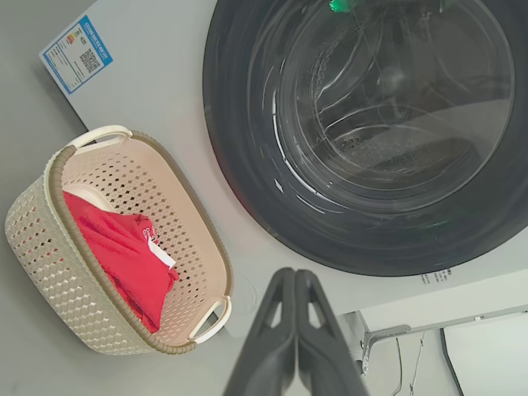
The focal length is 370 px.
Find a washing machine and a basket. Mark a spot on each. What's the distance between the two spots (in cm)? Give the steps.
Washing machine: at (434, 115), depth ≈ 49.1 cm
Basket: at (72, 283), depth ≈ 39.3 cm
Gap across the image ≈ 47.8 cm
Depth gap = 49.1 − 39.3 = 9.8 cm
Total distance = √(gap across the image² + depth gap²) = √(47.8² + 9.8²) = 48.8 cm
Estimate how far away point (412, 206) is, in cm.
53.5
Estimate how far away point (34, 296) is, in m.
0.438
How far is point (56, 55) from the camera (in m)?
0.514
